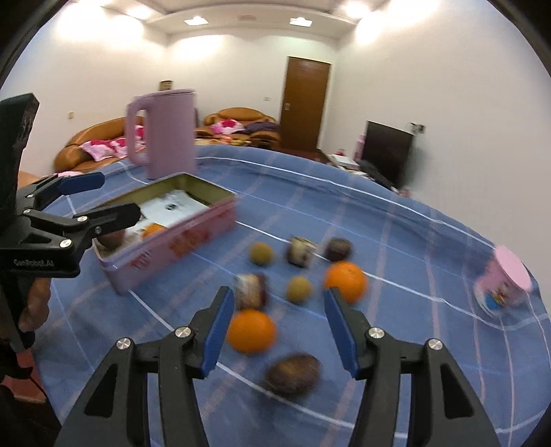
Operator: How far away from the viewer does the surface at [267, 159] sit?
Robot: 444 mm or so.
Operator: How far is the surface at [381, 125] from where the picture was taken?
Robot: Its depth is about 1526 mm.
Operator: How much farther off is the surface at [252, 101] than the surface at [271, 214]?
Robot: Estimated 3225 mm.
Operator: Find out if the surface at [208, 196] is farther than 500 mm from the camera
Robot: no
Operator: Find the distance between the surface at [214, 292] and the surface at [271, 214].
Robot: Roughly 179 mm.
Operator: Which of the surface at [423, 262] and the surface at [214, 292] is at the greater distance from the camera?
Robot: The surface at [423, 262] is the more distant one.
